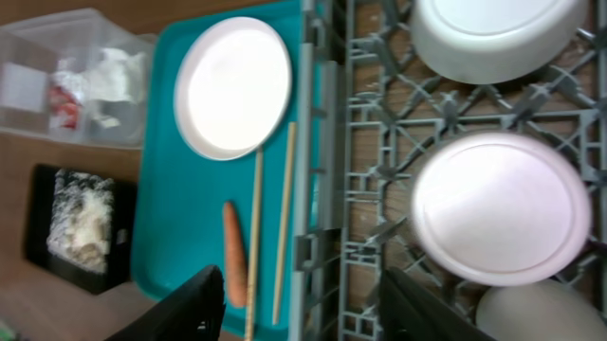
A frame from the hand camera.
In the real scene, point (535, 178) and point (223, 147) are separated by three hundred thirty-five millimetres, point to point.
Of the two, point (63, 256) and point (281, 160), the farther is point (63, 256).
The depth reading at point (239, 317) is three hundred eighty-seven millimetres.
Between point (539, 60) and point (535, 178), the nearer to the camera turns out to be point (535, 178).
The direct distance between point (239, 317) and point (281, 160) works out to two hundred six millimetres.
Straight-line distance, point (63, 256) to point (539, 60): seven hundred fifty-nine millimetres.
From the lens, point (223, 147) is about four hundred ten millimetres away.
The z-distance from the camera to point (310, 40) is two hundred fifty-nine millimetres.
